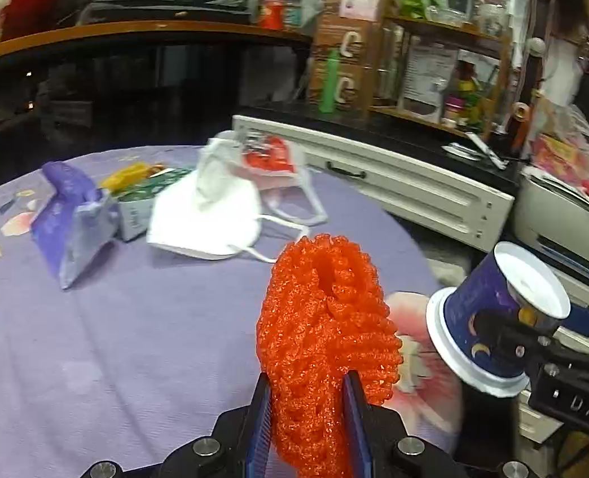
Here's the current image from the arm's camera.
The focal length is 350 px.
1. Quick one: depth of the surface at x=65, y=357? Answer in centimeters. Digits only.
19.8
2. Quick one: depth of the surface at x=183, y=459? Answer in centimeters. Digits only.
6.4
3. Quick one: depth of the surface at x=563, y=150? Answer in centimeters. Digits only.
57.4
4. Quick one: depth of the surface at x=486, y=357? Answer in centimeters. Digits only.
16.6
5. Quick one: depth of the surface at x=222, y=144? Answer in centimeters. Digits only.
38.8
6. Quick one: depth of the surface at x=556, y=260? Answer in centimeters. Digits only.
60.1
